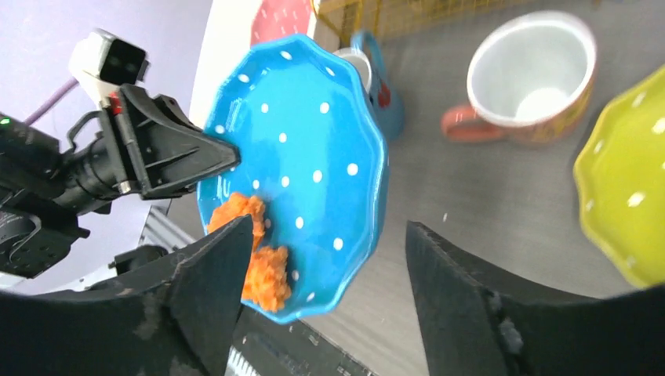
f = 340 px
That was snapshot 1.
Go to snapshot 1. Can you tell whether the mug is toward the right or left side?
Right.

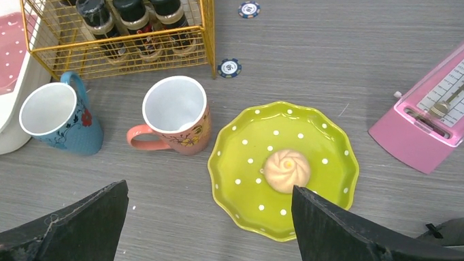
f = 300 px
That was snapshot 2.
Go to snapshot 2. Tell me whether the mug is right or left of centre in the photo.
Left.

